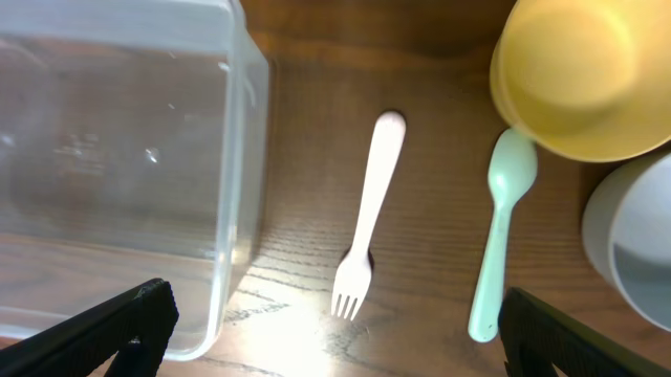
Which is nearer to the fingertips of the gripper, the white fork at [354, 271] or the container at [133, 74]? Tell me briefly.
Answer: The white fork sits closer.
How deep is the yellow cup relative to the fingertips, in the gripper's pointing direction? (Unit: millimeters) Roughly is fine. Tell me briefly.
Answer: Something like 174 millimetres.
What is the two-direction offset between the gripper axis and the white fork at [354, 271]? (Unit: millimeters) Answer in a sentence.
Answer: It's 16 millimetres right and 89 millimetres down in the gripper's frame.
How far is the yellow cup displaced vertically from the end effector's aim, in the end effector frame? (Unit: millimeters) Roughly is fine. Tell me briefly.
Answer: 47 millimetres up in the tool frame.
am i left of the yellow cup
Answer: yes
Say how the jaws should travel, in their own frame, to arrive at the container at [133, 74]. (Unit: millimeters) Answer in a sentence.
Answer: It's 149 millimetres left, 43 millimetres up and 190 millimetres forward in the gripper's frame.
